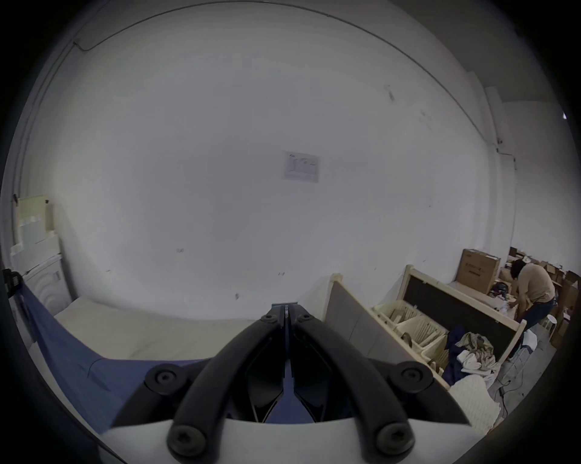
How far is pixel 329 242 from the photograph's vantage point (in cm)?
107.1

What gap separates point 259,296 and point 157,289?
2.249 feet

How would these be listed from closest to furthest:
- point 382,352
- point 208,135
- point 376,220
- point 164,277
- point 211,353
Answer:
1. point 382,352
2. point 211,353
3. point 208,135
4. point 164,277
5. point 376,220

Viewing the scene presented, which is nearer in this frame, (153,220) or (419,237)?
(153,220)

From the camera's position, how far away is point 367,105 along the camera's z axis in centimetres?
95.0

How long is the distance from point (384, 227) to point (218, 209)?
3.703 feet

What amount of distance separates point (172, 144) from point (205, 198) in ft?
1.273

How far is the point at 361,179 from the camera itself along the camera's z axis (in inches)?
41.17

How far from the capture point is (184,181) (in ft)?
2.620

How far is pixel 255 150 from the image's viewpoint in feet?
2.825

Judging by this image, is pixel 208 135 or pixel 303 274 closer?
pixel 208 135

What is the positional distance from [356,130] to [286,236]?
0.846 meters

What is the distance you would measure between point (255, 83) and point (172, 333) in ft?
5.109

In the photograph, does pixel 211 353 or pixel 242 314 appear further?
pixel 242 314

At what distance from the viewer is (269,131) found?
2.801 ft

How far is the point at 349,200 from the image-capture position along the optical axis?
1050mm

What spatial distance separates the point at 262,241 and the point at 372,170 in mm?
869

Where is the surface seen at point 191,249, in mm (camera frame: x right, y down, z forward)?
(-567, 100, 875)

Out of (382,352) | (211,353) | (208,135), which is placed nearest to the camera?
(382,352)

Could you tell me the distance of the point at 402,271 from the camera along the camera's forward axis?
1317 millimetres

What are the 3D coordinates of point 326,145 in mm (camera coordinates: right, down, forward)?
(214, -531, 946)

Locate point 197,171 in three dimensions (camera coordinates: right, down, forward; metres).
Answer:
(-0.505, -0.333, 0.806)

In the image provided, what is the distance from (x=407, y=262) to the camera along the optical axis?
1.319 m
